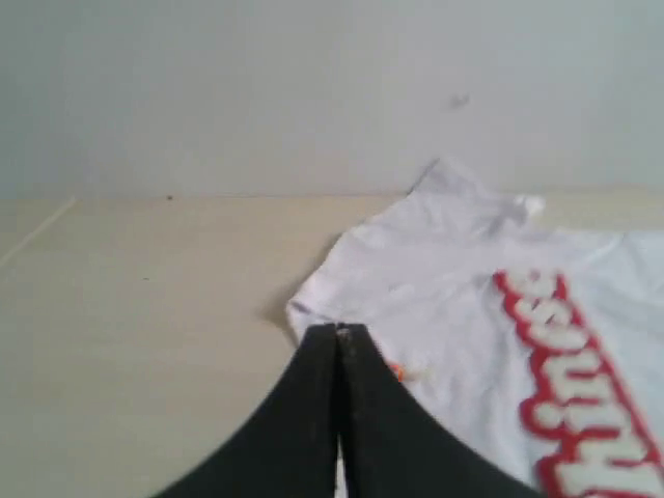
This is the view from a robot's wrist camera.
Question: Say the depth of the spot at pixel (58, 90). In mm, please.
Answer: 631 mm

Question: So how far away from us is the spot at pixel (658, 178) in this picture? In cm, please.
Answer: 69.6 cm

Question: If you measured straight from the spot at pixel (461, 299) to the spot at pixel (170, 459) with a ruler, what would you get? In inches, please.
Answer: 11.3 in

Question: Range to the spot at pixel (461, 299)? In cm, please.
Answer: 48.7 cm

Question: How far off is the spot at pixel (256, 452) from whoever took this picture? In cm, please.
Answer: 6.8 cm

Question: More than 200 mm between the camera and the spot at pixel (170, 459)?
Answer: yes

